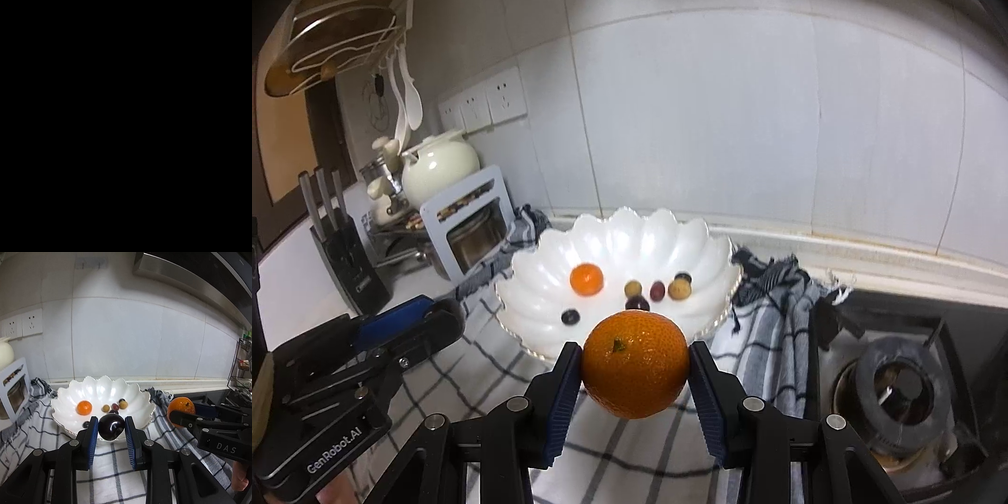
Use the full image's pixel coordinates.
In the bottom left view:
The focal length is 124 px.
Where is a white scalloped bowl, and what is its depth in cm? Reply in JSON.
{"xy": [132, 390], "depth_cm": 41.5}
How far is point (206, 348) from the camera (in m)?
0.467
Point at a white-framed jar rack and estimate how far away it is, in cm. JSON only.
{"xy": [12, 388], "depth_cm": 30.1}
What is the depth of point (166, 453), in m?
0.068
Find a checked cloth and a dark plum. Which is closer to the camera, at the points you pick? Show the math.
Checked cloth: pixel (112, 476), depth ≈ 20.3 cm
Dark plum: pixel (111, 427), depth ≈ 11.3 cm
Depths: 11.3 < 20.3
Closer to the camera: dark plum
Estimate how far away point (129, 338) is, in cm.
41.2
